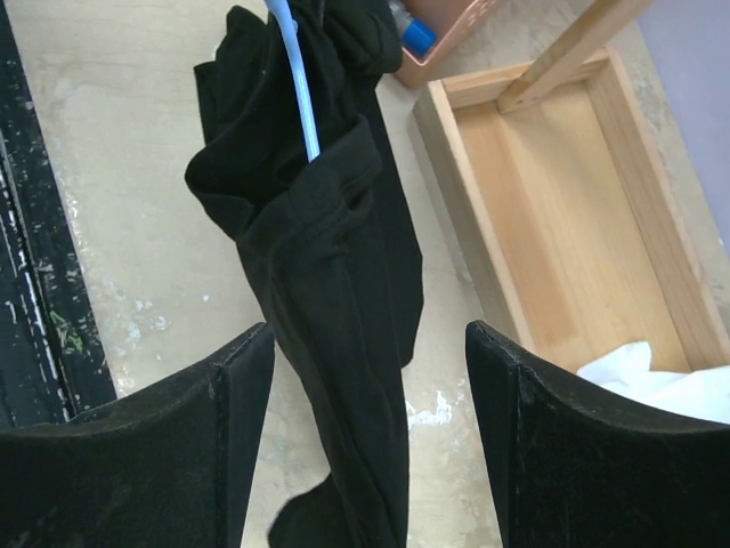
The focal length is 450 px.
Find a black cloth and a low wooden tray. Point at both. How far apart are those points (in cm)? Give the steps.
Black cloth: at (321, 228), depth ≈ 14.7 cm
Low wooden tray: at (582, 262), depth ≈ 50.5 cm
Offset in the image plane ≈ 25.4 cm
Depth offset = 50.5 - 14.7 = 35.8 cm
Distance = √(offset in the image plane² + depth offset²) = √(25.4² + 35.8²) = 43.9 cm
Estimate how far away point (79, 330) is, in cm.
41.4
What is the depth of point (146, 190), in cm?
42.7
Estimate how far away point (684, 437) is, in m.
0.04
